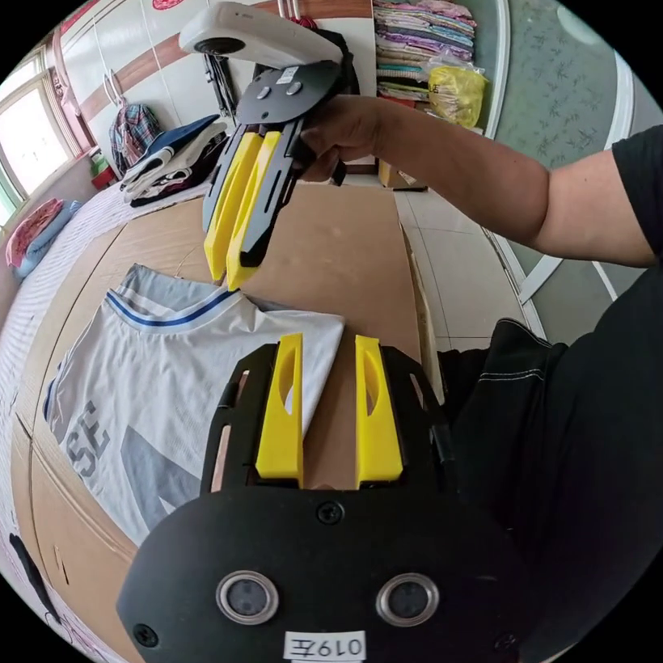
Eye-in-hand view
Taking the spot at pixel <241, 441> as the reference, the spot at pixel <223, 362> is farther away by 9.3 inches.
Between the spot at pixel <401, 501> and the spot at pixel <487, 250>, the object deeper in the scene is the spot at pixel <487, 250>.
Seen from the camera, the spot at pixel <416, 211> lies further off than the spot at pixel <325, 234> by about 52.5 inches.
From the viewpoint of this photo, the spot at pixel <282, 452> is 2.6 inches away.
The distance of the spot at pixel <325, 234> from the spot at pixel <241, 441> is about 17.5 inches.
